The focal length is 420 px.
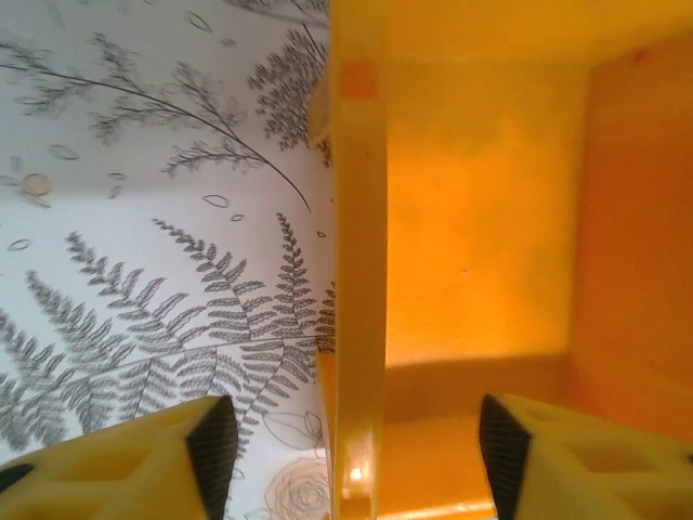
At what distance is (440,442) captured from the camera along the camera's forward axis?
0.164m

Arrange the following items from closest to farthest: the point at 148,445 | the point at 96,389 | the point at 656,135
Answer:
the point at 148,445, the point at 656,135, the point at 96,389

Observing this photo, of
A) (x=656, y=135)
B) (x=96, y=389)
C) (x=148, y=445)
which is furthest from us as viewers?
(x=96, y=389)

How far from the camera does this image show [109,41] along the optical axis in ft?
0.450

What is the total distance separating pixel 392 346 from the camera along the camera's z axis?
0.169 metres

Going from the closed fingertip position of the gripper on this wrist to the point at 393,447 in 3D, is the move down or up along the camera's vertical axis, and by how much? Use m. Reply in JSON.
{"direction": "down", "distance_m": 0.038}

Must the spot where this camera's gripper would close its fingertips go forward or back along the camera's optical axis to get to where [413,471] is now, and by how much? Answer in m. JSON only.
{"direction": "forward", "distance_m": 0.054}

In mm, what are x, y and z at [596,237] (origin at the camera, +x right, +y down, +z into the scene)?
(95, -9, 162)

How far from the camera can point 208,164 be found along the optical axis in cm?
14.8

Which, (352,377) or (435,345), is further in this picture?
(435,345)

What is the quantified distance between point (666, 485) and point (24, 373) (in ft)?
0.613

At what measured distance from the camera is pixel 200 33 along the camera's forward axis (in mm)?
141

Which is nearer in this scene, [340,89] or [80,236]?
[340,89]

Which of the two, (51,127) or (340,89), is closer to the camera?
(340,89)

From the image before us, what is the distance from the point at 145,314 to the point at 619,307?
174 millimetres

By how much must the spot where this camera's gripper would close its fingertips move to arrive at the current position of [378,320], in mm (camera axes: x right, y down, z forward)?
(4, -22, -8)

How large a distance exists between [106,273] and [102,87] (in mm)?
63

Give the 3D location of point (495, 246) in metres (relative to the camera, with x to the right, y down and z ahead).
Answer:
(0.058, -0.006, 0.169)

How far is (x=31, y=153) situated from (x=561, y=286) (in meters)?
0.204

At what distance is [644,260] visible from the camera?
141mm

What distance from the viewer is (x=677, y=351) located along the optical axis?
0.131 metres

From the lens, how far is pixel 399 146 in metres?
0.155

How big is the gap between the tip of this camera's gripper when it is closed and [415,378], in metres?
0.084

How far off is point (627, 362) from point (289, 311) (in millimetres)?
125

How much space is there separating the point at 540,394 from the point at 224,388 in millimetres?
134

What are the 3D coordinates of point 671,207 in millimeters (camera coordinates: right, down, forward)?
(100, -17, 130)

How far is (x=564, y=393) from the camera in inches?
7.22
